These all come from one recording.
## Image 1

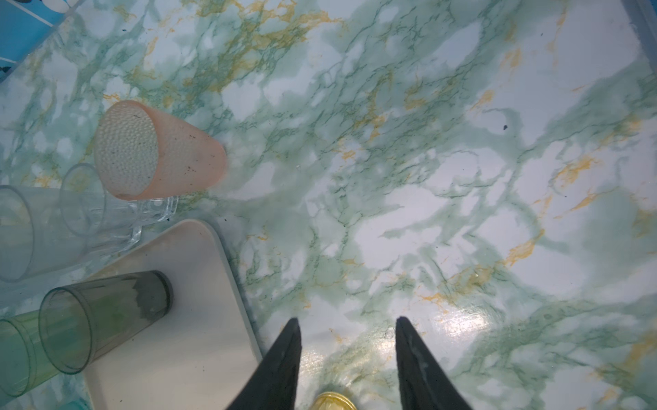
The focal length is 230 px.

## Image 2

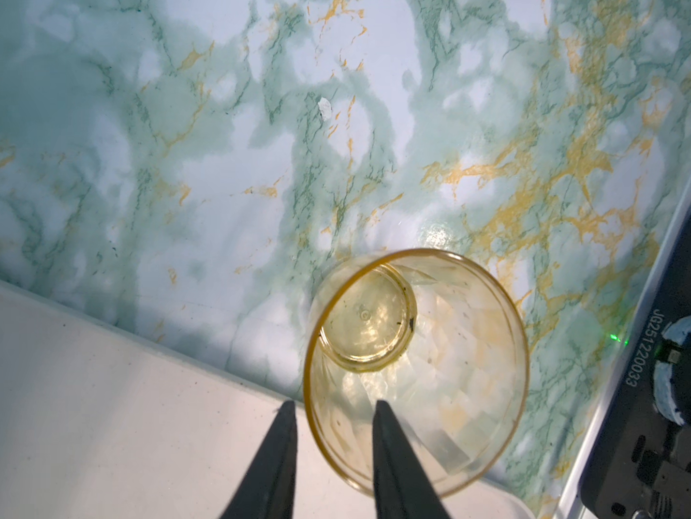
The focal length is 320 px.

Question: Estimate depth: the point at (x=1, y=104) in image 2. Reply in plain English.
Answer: Approximately 13.8 centimeters.

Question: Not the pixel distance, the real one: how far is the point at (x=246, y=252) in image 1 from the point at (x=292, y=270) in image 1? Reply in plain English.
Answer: I'd say 5.6 centimeters.

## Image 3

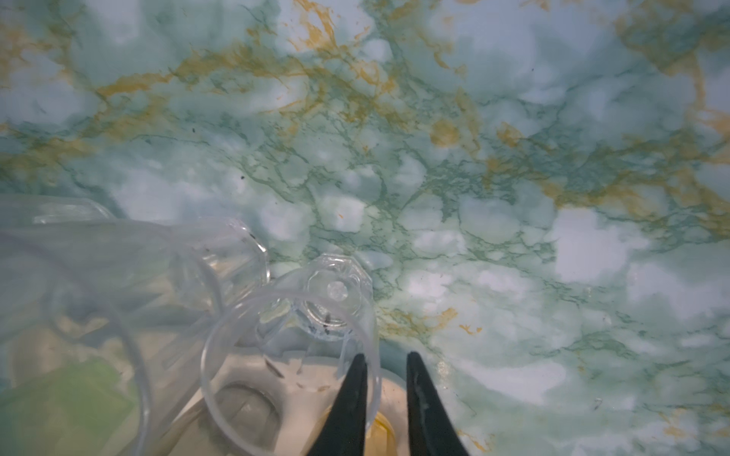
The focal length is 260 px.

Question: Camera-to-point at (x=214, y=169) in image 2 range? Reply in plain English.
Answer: Roughly 15.8 centimeters.

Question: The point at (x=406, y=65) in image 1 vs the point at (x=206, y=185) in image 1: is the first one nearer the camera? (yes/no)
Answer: Yes

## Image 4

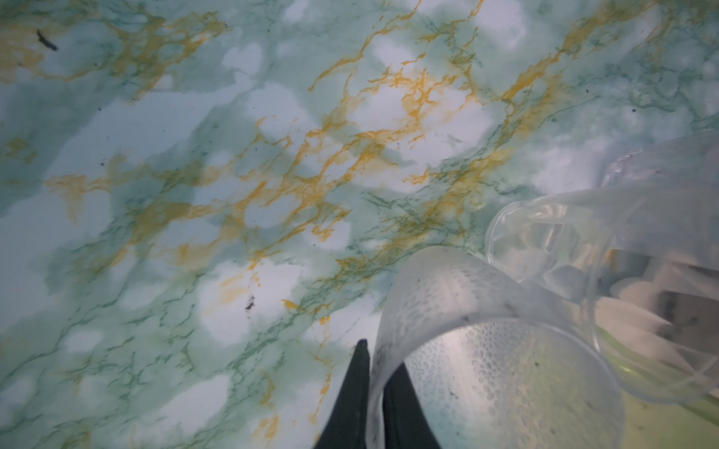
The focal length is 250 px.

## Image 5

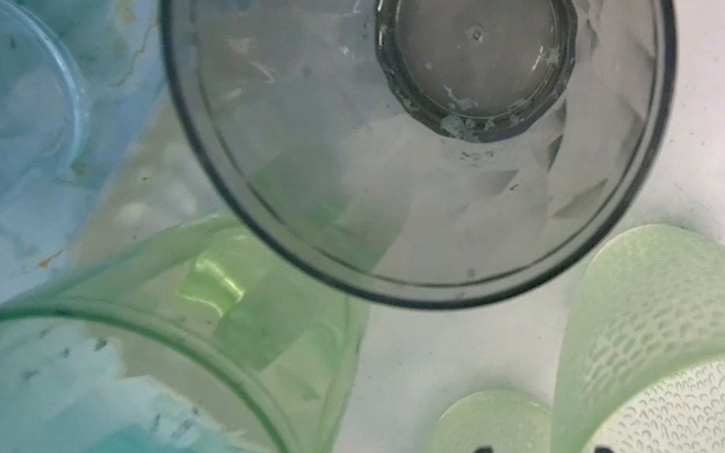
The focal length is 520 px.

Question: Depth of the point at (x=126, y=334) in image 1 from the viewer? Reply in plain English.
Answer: Looks like 22.2 centimeters.

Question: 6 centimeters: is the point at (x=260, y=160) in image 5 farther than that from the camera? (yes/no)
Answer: Yes

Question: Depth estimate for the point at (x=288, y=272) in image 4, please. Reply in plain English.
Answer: About 14.5 centimeters from the camera.

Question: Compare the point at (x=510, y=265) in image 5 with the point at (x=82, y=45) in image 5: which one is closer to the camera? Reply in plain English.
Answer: the point at (x=510, y=265) in image 5

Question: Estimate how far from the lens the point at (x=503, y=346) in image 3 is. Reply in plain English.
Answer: Roughly 16.0 centimeters from the viewpoint.

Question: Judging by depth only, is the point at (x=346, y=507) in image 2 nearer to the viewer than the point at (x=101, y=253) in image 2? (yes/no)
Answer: No

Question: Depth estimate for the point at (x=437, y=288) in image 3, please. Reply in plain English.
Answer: It's roughly 15.6 centimeters from the lens.

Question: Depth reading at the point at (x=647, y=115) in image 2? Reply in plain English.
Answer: I'd say 20.5 centimeters.

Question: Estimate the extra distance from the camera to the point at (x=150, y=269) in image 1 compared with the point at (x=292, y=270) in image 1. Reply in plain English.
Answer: That's about 4.7 centimeters.

